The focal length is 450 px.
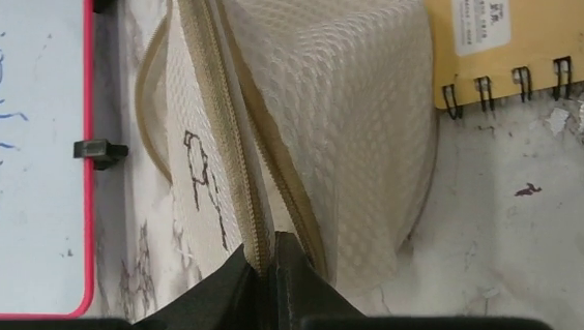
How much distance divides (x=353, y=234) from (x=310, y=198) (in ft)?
0.09

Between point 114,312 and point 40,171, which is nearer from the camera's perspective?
point 40,171

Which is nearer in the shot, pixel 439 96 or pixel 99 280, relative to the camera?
pixel 439 96

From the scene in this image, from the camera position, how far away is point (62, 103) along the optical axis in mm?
366

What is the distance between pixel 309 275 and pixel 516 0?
121mm

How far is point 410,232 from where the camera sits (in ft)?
0.63

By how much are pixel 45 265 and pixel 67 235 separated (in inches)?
1.28

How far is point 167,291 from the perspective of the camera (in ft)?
1.09

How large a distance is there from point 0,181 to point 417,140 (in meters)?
0.36

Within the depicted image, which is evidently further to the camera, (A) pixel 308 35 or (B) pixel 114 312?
(B) pixel 114 312

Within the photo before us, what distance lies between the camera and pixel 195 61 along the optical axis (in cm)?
11.6

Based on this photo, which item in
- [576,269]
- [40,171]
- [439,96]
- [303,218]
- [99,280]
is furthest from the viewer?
[99,280]

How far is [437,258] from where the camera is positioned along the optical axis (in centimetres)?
18.3

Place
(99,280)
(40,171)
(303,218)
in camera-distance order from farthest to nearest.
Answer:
(99,280) → (40,171) → (303,218)

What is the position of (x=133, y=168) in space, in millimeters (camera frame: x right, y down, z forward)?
(-132, 3, 373)

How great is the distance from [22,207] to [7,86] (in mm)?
106

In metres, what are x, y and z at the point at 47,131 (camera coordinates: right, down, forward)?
(-0.201, -0.027, 0.367)

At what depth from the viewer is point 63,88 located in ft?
1.20

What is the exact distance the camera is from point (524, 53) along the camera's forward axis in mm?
152

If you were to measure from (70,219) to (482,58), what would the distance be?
1.044 feet

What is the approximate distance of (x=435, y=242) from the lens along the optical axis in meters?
0.18

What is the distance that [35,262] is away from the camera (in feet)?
1.17

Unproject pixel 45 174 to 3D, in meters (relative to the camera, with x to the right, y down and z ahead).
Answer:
(-0.201, 0.008, 0.363)
